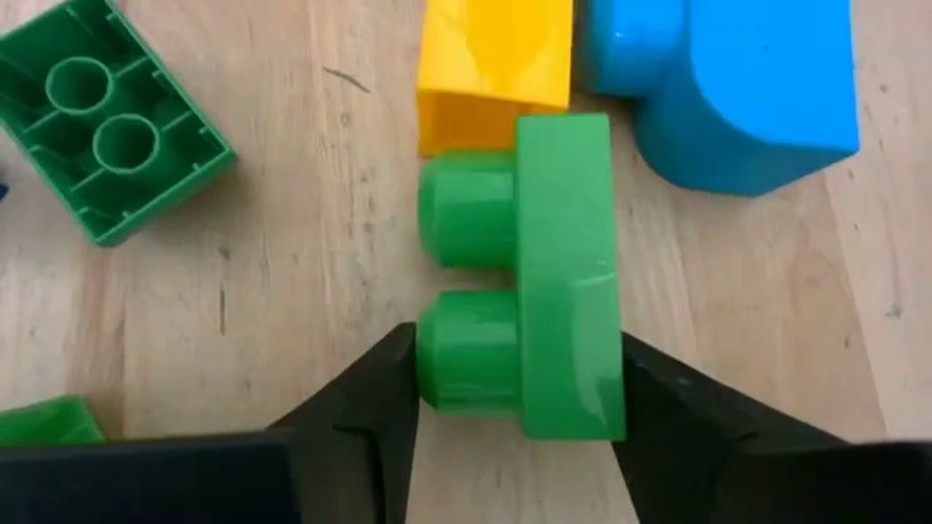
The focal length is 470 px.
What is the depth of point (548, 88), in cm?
9.2
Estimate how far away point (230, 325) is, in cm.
11.1
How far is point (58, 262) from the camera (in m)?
0.109
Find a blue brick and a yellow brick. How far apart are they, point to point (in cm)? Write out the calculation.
Blue brick: pixel (728, 80), depth: about 9.8 cm
Yellow brick: pixel (492, 58), depth: about 9.2 cm
Offset in the image plane: about 5.0 cm
Depth offset = 9.8 - 9.2 = 0.6 cm
Straight-line distance = sqrt(offset in the image plane^2 + depth offset^2) = sqrt(5.0^2 + 0.6^2) = 5.0 cm
